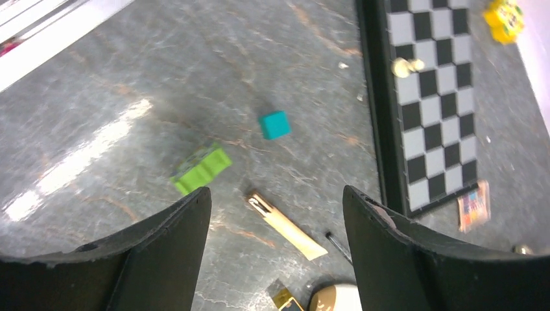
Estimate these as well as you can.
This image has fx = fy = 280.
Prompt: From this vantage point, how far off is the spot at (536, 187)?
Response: 56.5 centimetres.

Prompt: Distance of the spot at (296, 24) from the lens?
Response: 32.0 centimetres.

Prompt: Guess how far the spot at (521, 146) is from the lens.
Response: 52.8 centimetres.

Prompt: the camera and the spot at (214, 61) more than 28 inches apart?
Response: No.

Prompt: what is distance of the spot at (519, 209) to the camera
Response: 55.1 centimetres.

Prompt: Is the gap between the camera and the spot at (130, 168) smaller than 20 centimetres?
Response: No.

